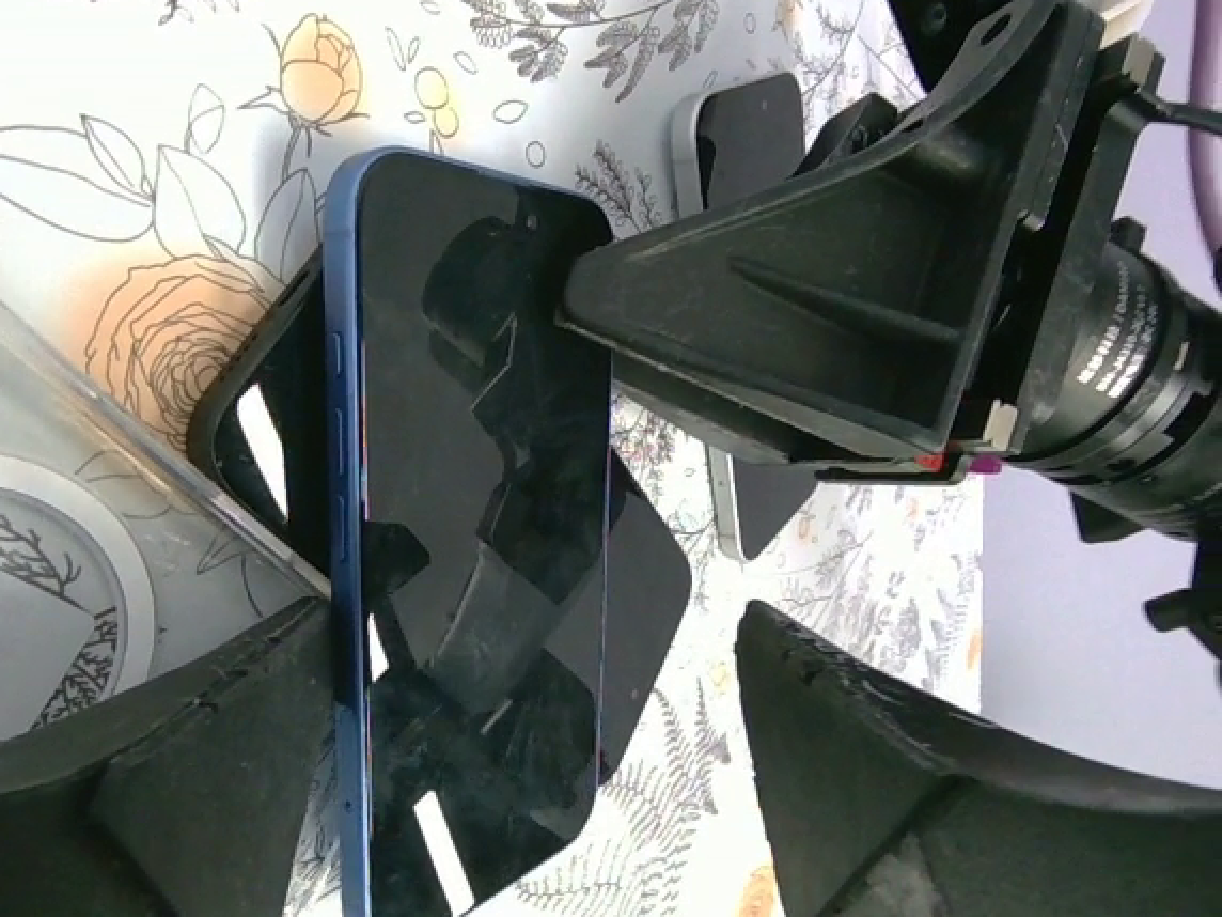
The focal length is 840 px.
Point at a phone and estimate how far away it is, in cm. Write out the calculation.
Location: (468, 407)
Edges: (467, 167), (486, 898)
Span in pixels = sqrt((486 - 467)**2 + (898 - 167)**2) = 731 px
Actual span ~ 14.1 cm
Distance from the camera = focal length * actual span / span in pixels = 840 * 14.1 / 731 = 16.2 cm
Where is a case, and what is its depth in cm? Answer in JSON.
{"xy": [48, 561], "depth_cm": 11.7}
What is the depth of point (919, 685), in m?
0.50
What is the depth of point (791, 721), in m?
0.12
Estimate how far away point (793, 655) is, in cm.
11.5
